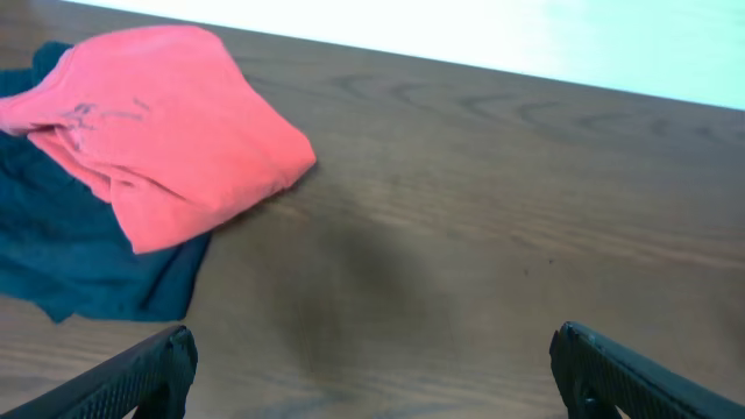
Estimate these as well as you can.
axial distance tip to the red fabric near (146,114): 10.9 inches
left or right from the fingertips to the red fabric: left
